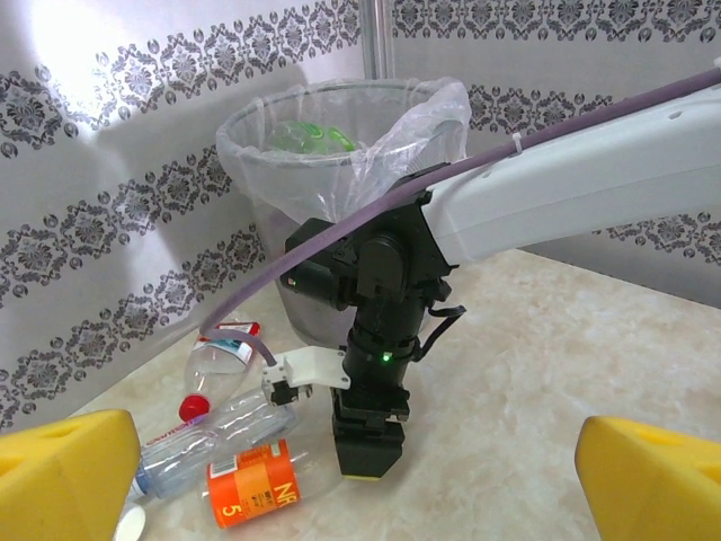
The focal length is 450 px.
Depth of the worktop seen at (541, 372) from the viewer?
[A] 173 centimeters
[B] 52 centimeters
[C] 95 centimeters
[B] 52 centimeters
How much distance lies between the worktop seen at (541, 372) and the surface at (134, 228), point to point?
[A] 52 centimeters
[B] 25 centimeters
[A] 52 centimeters
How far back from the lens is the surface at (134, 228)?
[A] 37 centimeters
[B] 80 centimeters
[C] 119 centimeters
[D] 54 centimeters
[D] 54 centimeters
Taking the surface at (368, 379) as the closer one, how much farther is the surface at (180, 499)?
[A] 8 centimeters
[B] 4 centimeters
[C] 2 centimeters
[A] 8 centimeters
